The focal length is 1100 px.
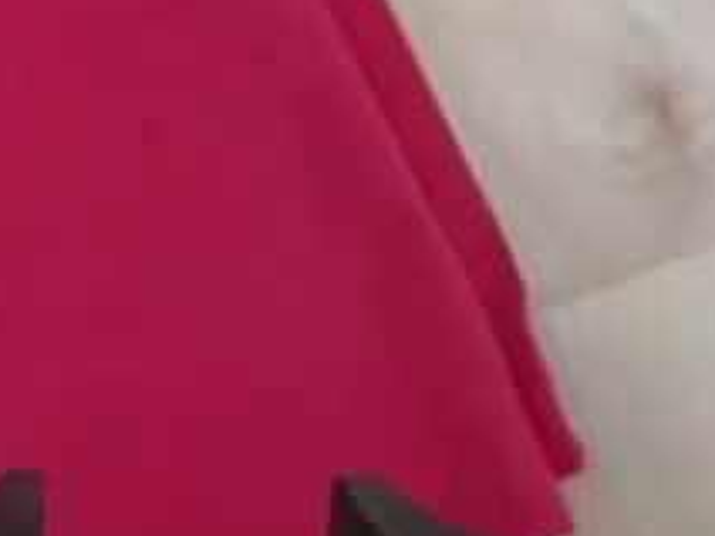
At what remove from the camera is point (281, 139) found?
0.179 meters

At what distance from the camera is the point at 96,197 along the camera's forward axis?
0.184 m

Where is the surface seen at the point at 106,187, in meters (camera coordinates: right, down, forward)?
(-0.042, -0.014, 0.183)

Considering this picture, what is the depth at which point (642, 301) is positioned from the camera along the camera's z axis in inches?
6.74

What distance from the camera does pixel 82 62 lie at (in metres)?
0.186

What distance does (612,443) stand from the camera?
0.558 ft

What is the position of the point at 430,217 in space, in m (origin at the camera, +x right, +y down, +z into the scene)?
(0.010, -0.007, 0.174)

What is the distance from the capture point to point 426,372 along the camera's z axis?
0.172 meters

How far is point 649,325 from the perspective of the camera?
0.561 feet

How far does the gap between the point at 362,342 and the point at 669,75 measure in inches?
2.26

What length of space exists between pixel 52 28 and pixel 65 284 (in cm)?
4.5

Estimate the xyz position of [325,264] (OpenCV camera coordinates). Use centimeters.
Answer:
(-0.6, 0.0, 17.6)

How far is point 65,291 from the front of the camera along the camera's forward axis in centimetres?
18.4

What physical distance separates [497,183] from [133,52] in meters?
0.063

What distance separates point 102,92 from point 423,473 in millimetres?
81

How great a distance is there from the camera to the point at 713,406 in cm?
16.9

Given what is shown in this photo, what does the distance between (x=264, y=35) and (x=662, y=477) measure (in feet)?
0.292

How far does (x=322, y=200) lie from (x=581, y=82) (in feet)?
0.134
